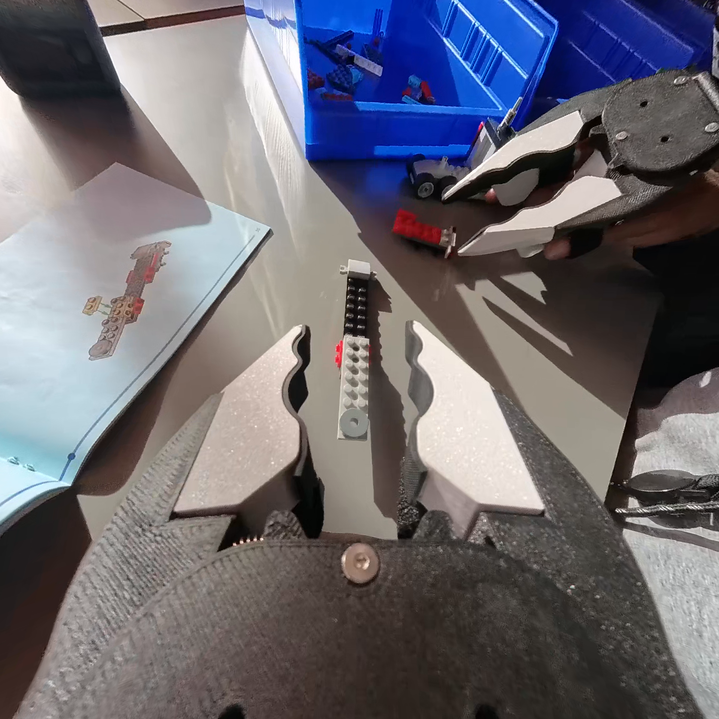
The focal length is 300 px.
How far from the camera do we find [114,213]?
0.209 metres

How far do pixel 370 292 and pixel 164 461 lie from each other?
179 millimetres

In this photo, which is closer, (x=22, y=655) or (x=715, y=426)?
(x=22, y=655)

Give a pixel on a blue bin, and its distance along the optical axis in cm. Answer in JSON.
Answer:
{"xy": [393, 128], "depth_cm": 25.8}

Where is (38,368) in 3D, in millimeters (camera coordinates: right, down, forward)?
(-165, 5, 155)

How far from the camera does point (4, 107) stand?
9.08 inches

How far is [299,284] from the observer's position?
8.49 inches

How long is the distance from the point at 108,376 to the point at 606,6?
678mm

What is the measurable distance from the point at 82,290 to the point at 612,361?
14.88 inches

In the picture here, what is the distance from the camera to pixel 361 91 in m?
0.346

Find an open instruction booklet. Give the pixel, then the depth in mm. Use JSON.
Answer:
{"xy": [97, 311], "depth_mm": 176}

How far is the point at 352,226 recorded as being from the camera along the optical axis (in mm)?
252

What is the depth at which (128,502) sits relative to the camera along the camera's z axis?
2.49 inches

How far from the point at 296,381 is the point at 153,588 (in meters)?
0.061

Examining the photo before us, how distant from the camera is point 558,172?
0.778 ft

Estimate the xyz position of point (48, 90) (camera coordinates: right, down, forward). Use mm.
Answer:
(-246, -213, 238)

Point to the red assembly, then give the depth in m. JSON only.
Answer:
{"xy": [422, 233], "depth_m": 0.246}

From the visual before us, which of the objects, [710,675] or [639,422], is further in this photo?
[639,422]

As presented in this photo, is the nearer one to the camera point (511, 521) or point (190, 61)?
point (511, 521)

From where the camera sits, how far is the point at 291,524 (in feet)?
0.193
